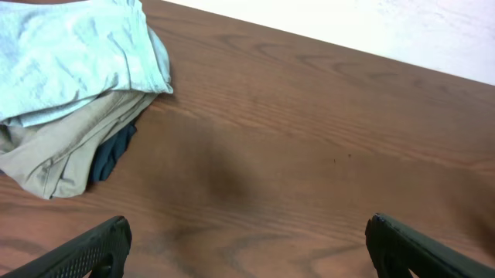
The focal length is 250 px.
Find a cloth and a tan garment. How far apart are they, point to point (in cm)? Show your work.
Cloth: at (112, 149), depth ≈ 36.1 cm
Tan garment: at (47, 150), depth ≈ 29.8 cm
Offset in the image plane ≈ 4.5 cm
Depth offset = 36.1 - 29.8 = 6.3 cm
Total distance = √(offset in the image plane² + depth offset²) = √(4.5² + 6.3²) = 7.7 cm
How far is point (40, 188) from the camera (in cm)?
29.4
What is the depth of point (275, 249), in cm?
35.4
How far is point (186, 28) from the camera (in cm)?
58.9
